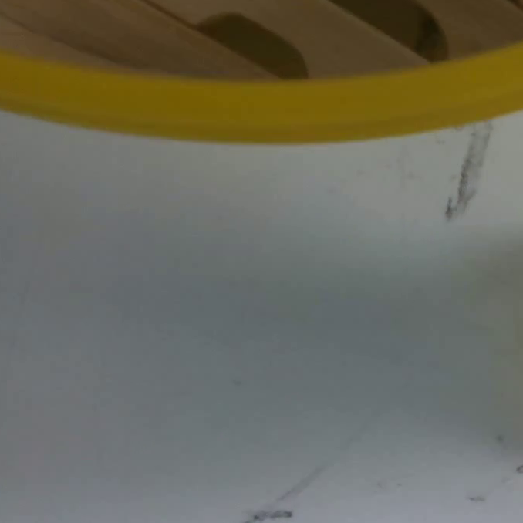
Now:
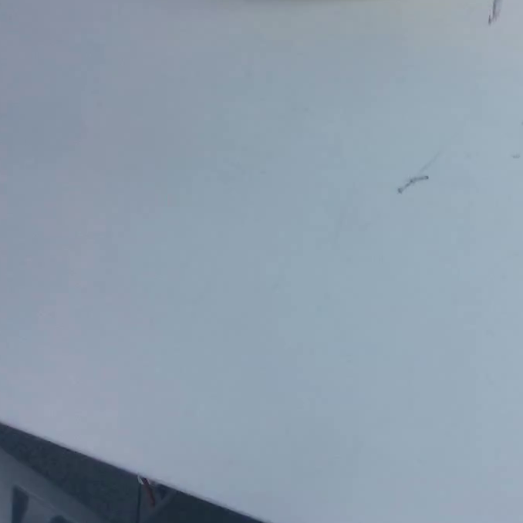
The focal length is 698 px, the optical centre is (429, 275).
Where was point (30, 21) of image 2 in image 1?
out of view
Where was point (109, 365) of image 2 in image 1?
out of view
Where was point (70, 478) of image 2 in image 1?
out of view
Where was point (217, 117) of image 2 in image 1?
out of view
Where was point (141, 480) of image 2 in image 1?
out of view
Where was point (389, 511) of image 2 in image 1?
out of view
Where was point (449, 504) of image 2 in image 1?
out of view
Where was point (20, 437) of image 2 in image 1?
out of view
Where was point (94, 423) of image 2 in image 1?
out of view
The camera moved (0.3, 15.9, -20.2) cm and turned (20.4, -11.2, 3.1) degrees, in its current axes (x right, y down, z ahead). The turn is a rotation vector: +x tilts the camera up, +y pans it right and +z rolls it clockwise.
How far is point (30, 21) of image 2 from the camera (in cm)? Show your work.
In image 1: out of view, so can't triangulate
Depth: about 39.4 cm
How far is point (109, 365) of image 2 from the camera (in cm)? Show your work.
In image 1: out of view, so can't triangulate
Depth: about 36.7 cm
